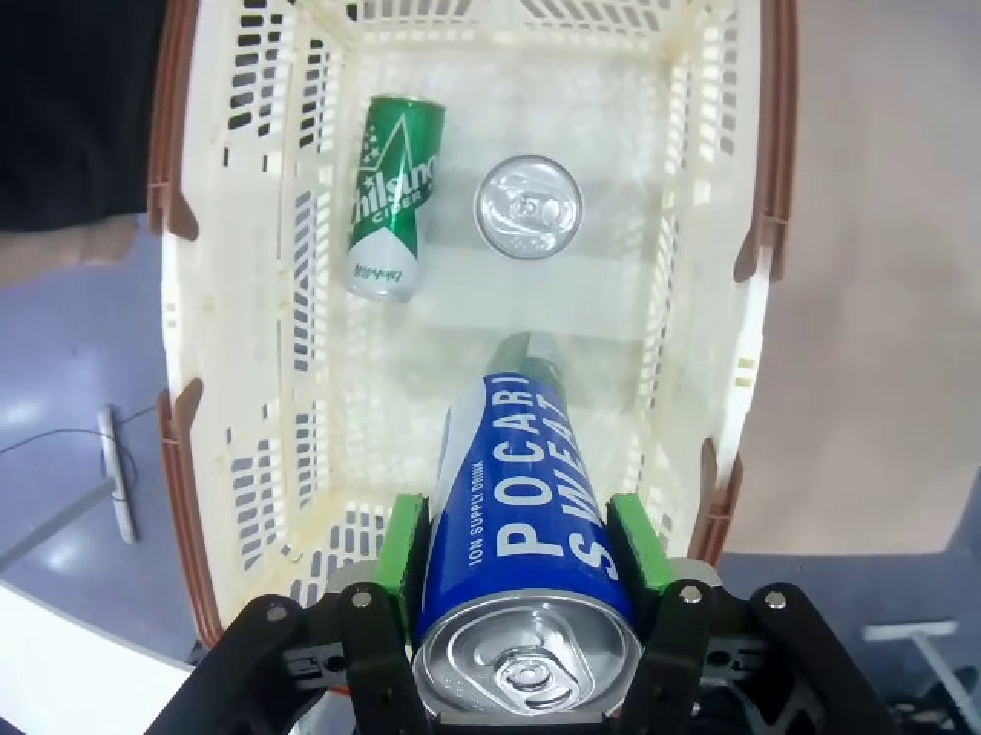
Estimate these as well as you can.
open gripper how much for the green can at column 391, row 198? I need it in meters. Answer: 0.044 meters
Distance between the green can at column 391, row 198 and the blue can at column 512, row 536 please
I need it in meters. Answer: 0.272 meters
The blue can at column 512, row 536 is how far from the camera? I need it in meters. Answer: 0.116 meters
